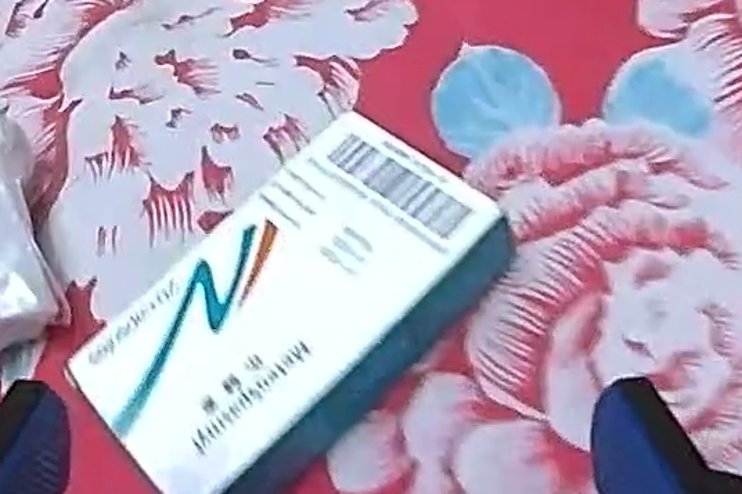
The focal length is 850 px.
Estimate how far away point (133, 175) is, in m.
0.236
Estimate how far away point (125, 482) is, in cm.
17.8
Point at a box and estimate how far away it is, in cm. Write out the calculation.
Pixel: (227, 378)
Endpoints: (136, 460), (453, 175)
Size in pixels = √((453 − 136)² + (460 − 175)²) = 426 px
Real size ≈ 8.8 cm
Distance = focal length × real size / size in pixels = 850 × 8.8 / 426 = 17.6 cm
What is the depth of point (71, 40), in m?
0.284
